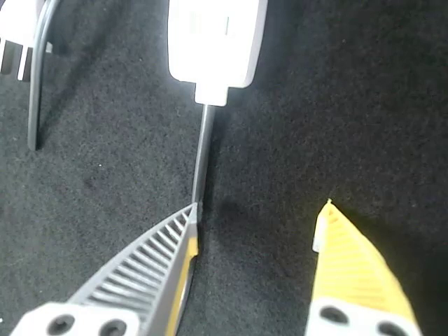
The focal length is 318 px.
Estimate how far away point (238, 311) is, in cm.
13.3
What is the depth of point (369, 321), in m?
0.07
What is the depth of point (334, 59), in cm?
11.2
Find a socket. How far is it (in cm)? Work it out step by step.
Pixel: (218, 36)
Edges: (168, 53), (258, 53)
Apparent span = 258 − 168 = 90 px
Physical span ≈ 3.1 cm
Depth = focal length × physical span ÷ apparent span = 318 × 3.1 ÷ 90 = 11.0 cm
